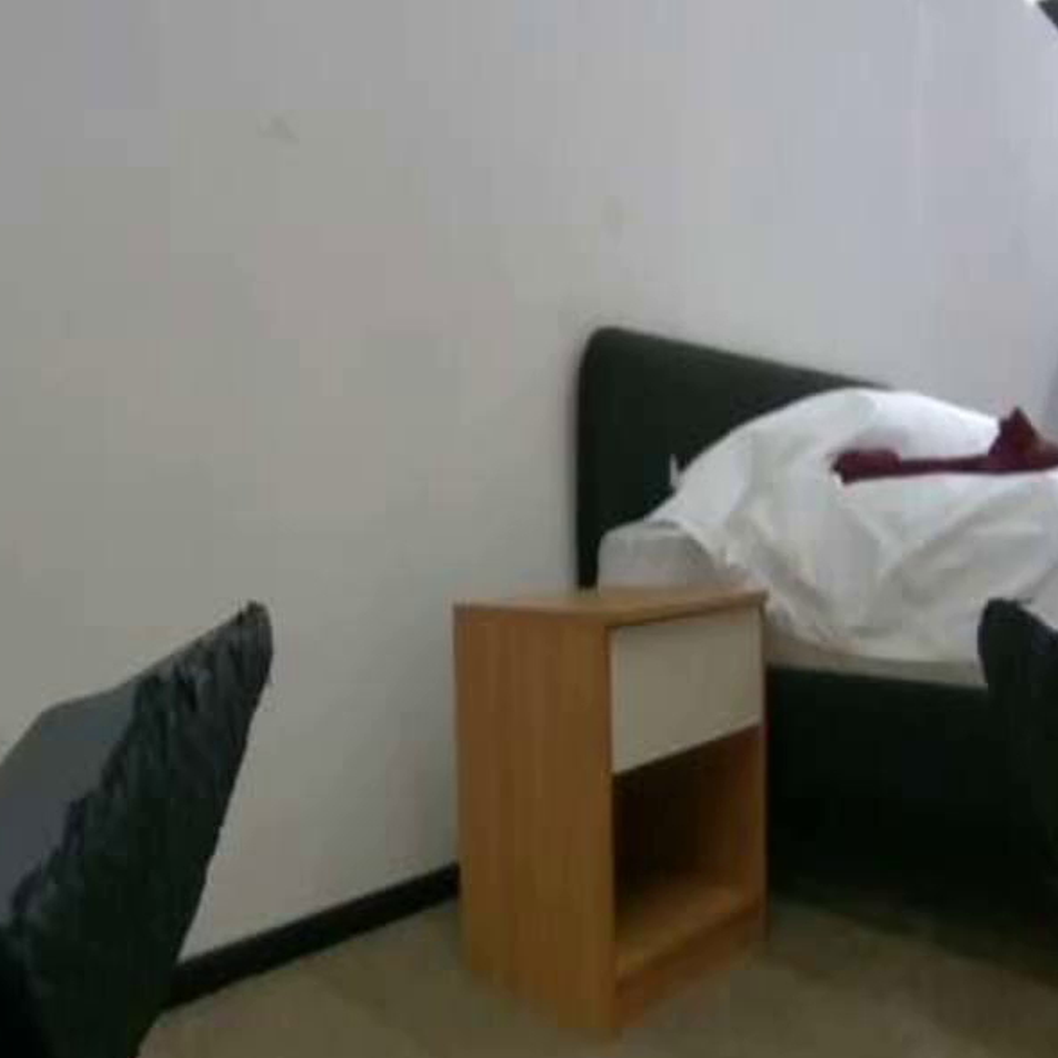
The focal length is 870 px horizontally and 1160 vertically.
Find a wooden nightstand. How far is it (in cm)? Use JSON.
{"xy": [608, 705], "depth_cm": 110.8}
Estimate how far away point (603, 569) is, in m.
1.74
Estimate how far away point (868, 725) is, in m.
1.34
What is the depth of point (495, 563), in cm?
165.1
